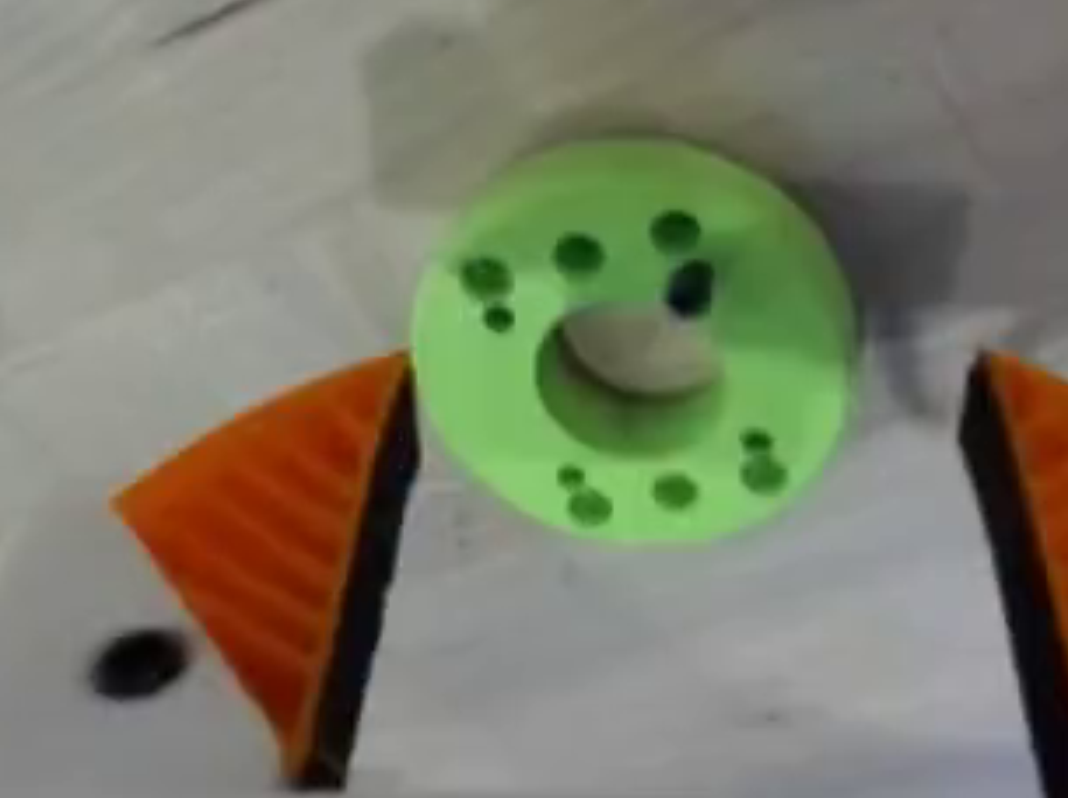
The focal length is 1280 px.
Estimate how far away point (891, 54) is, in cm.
23.2
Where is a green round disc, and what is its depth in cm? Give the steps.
Position in the image: (635, 467)
Edge pixels: (411, 341), (856, 341)
Size in the image = 856 - 411 = 445 px
Actual size: about 8.7 cm
Distance from the camera = focal length * actual size / size in the image = 1280 * 8.7 / 445 = 25.0 cm
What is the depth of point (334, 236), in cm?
26.6
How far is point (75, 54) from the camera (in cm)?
25.1
